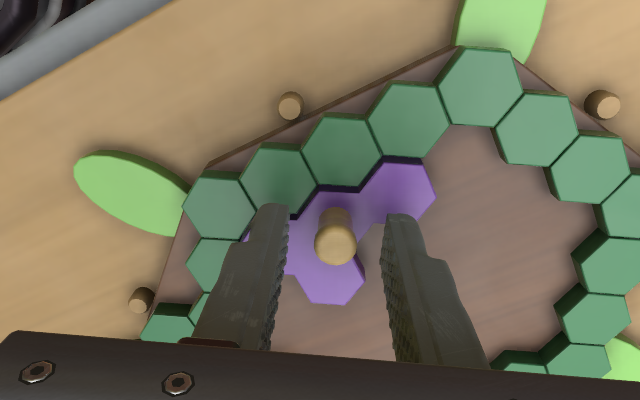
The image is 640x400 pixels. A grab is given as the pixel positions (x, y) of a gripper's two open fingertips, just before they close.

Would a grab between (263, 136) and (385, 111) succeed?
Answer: No

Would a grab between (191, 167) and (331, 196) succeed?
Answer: No

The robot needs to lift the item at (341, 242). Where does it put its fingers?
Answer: [[287, 225], [384, 225]]

